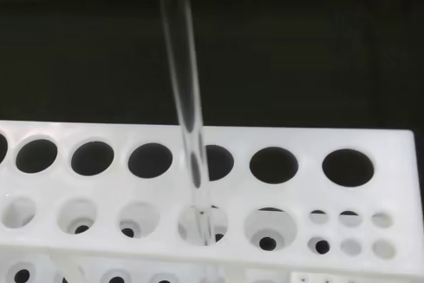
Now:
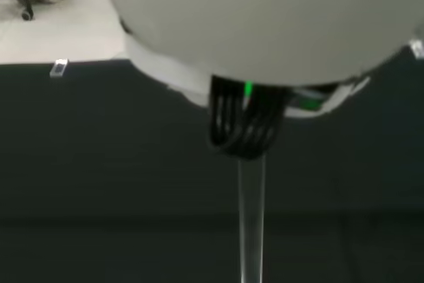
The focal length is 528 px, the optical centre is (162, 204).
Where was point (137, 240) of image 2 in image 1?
[117, 27]
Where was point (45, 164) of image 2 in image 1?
out of view
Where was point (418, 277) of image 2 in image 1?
out of view
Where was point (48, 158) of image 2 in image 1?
out of view
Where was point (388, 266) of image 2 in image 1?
[417, 55]
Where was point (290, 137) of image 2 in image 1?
out of view
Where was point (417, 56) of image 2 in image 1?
out of view
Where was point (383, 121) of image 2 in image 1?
out of view
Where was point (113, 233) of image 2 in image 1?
[89, 20]
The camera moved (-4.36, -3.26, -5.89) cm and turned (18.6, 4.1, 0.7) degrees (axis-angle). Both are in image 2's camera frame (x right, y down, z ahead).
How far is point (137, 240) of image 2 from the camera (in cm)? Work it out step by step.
In image 1: (117, 27)
Lens distortion: small
Without the rotation = (117, 27) rotated by (-18.6, -4.1, -0.7) degrees = (81, 205)
Parallax in x = 81 - 137 = -56 px
Pixels from centre = 81 - 162 = -81 px
Depth = (focal length * move right - pixels from centre * move ahead) / parallax = (528 * (-4.36) - (-81) * (-5.89)) / (-56) = (-2302.08 - 477.09) / (-56) = -2779.17 / (-56) = 49.6 cm
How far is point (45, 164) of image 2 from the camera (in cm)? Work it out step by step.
In image 1: out of view, so can't triangulate
Estimated depth: about 60.7 cm
